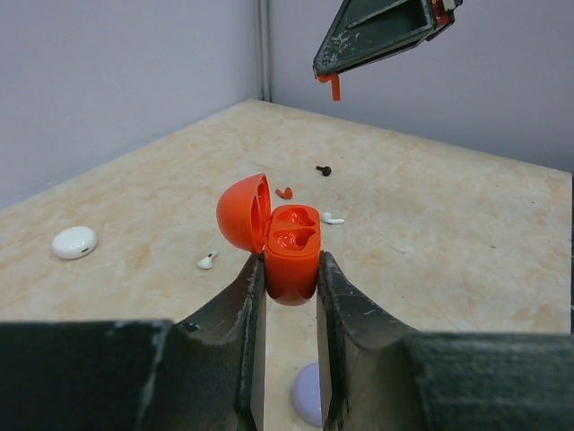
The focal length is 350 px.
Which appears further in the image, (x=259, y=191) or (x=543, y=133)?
(x=543, y=133)

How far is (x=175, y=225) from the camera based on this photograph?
478 millimetres

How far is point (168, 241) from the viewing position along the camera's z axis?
45.4cm

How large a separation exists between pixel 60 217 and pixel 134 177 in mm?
130

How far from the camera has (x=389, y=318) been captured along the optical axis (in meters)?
0.079

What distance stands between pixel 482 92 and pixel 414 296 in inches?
18.95

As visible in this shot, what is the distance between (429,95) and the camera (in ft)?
2.338

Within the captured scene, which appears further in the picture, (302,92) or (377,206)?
(302,92)

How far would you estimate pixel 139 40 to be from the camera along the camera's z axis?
606 mm

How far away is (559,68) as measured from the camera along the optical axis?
57.9 centimetres

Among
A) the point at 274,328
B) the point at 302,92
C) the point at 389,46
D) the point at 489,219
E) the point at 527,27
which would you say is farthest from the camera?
the point at 302,92

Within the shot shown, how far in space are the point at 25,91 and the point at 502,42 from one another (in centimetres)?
76.5

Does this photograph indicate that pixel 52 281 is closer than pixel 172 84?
Yes

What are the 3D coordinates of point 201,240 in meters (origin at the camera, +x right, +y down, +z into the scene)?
(-0.117, 0.031, 0.455)

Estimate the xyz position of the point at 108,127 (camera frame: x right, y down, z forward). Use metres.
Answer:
(-0.324, -0.158, 0.617)

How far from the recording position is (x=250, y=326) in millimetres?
87

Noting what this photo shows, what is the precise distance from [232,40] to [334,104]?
10.79 inches

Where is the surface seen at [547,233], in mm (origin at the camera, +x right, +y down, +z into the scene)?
(346, 23, 468)

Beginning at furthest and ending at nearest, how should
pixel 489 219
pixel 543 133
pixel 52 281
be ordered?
pixel 543 133 > pixel 489 219 > pixel 52 281

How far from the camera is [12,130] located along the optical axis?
1.629ft

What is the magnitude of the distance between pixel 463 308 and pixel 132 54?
0.641m

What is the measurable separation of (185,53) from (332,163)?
0.376 meters

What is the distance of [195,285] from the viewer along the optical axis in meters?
0.393
